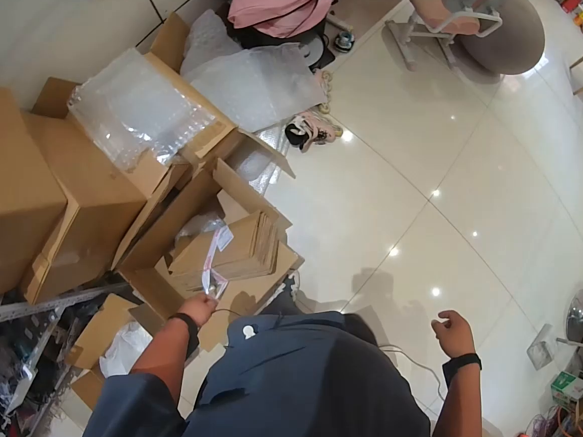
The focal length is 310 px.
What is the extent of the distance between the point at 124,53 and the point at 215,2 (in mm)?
480

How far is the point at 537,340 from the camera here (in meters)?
1.247

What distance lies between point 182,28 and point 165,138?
0.562 m

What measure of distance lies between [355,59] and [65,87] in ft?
4.297

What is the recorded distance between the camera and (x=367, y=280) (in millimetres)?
1361

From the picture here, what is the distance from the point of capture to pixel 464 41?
1.406m

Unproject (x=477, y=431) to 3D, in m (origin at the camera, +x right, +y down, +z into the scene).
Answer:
(0.321, 0.337, 0.350)

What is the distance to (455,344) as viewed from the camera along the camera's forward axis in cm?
49.9

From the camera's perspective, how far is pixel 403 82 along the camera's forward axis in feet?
4.698

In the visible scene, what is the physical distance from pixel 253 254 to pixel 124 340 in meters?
0.786

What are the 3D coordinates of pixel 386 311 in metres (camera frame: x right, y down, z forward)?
(0.451, 0.423, 1.360)

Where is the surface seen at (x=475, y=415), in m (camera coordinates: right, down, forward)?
(0.321, 0.315, 0.371)

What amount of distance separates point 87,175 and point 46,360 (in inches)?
43.14

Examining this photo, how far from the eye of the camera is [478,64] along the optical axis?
1.434 meters

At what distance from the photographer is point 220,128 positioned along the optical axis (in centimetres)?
95.4

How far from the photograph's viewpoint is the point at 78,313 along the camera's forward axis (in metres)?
1.016

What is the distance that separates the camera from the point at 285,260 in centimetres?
114.3
